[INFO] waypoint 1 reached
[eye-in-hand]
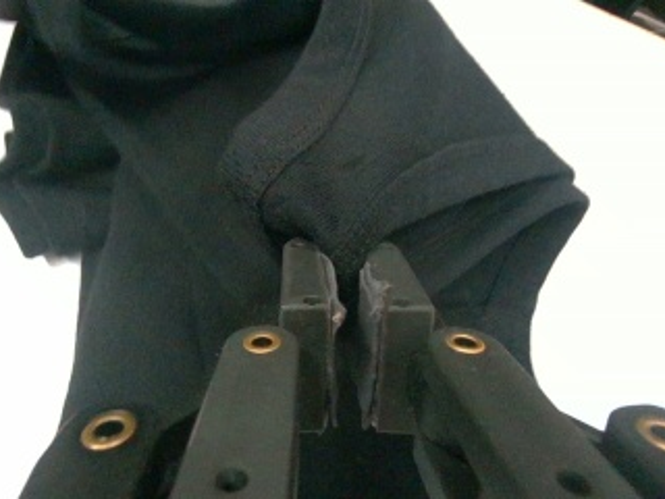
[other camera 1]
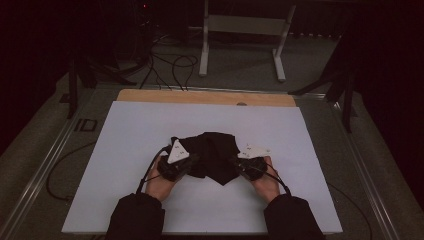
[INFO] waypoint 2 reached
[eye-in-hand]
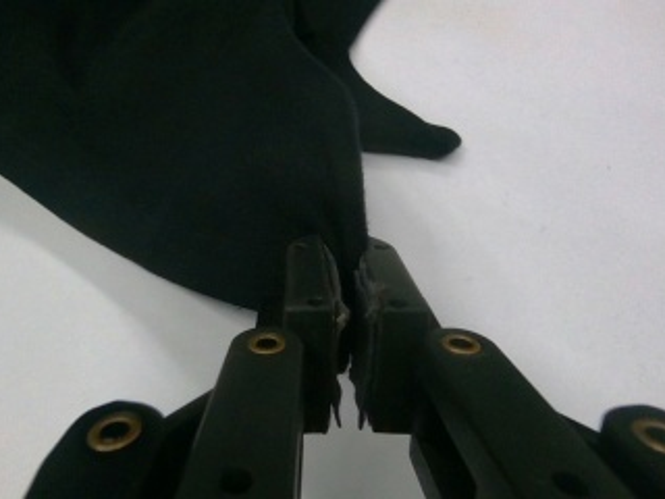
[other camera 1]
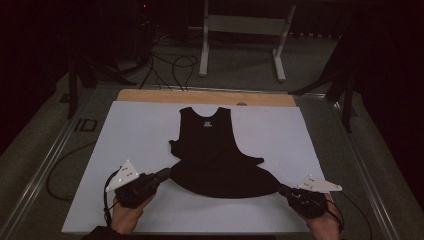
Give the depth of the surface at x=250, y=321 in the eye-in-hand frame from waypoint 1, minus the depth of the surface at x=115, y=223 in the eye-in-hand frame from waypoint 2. -6.5 cm.
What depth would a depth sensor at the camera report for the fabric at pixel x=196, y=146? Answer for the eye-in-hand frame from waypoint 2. 17.2 cm.
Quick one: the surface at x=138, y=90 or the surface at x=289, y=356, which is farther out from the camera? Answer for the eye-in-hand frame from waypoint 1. The surface at x=138, y=90.
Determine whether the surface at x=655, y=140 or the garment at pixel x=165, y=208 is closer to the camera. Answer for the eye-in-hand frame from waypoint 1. The garment at pixel x=165, y=208.
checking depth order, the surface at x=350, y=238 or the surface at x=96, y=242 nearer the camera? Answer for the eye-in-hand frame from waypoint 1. The surface at x=350, y=238.
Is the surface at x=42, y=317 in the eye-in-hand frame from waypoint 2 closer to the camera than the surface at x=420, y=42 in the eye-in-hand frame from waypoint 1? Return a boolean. False
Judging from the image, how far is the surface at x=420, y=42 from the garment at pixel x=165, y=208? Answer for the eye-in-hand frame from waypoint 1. 8.8 cm.
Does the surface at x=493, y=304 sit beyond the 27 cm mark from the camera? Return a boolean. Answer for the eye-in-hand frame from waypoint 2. False
